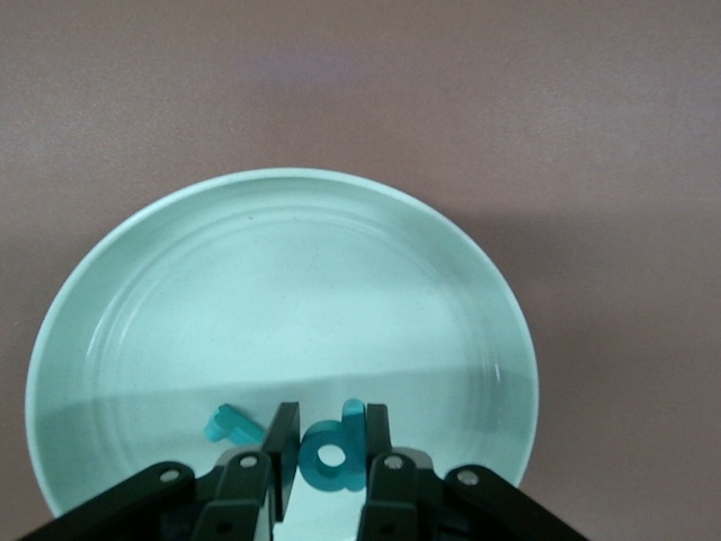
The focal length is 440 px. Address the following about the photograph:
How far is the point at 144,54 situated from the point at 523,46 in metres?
0.15

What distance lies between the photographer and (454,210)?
0.620ft

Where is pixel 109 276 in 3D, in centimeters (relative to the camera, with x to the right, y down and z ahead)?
(-9.3, 0.2, 15.9)

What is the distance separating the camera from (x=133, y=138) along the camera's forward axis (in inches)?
6.73

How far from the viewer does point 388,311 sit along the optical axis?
18.9 centimetres

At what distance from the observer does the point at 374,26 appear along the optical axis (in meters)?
0.17

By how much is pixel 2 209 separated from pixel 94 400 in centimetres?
8.4

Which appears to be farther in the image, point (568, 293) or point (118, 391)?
point (568, 293)

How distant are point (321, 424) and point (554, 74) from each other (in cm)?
16.9

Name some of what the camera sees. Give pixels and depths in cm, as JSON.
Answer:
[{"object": "green plate", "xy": [282, 225], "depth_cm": 17.5}]

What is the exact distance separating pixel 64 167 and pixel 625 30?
236mm

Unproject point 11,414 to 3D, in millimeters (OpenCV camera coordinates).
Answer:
(-152, 61, 187)

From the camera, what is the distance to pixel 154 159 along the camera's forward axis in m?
0.17

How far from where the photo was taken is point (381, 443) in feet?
0.43

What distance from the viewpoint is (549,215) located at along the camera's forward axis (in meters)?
0.19

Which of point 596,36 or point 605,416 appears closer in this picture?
point 596,36

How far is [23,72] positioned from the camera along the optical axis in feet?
0.54

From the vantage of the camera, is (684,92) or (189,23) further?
(684,92)
